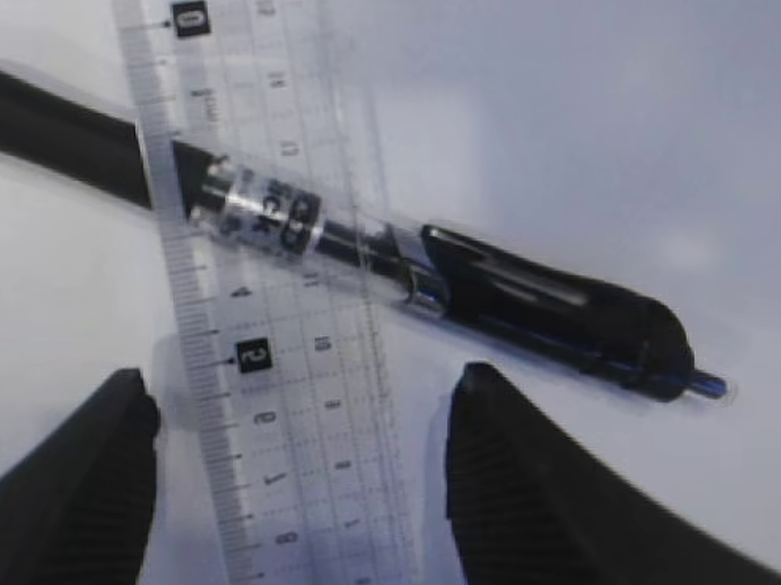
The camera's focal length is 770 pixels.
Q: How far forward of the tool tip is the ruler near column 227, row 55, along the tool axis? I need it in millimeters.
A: Looks like 25 mm.
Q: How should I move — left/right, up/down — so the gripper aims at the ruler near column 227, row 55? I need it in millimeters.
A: Shift it 11 mm left and 47 mm up.
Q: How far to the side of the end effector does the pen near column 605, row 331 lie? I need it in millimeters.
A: For the pen near column 605, row 331: 50 mm right.
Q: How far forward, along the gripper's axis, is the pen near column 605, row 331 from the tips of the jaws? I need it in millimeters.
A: About 7 mm.
